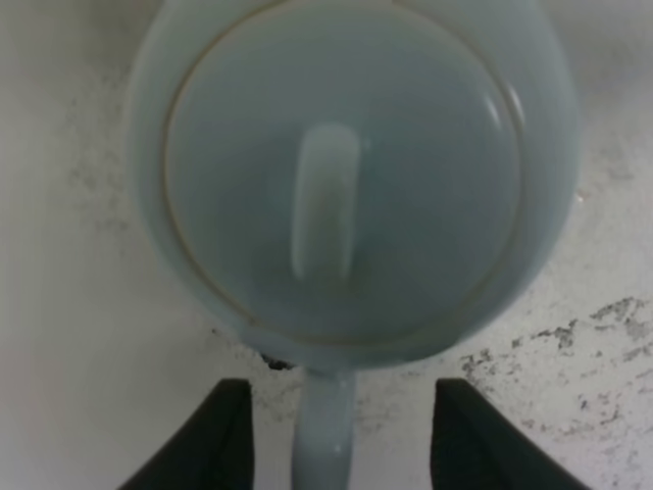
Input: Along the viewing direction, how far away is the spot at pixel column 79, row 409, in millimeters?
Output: 190 mm.
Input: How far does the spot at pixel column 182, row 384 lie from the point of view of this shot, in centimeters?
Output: 18.2 cm.
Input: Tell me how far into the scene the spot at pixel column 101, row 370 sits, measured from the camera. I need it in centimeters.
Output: 18.4 cm.
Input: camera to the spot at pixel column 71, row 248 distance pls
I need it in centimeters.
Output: 17.1 cm.
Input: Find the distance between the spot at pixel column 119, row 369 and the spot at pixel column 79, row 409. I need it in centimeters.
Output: 2.1 cm.
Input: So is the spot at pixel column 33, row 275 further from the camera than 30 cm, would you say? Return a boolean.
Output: False
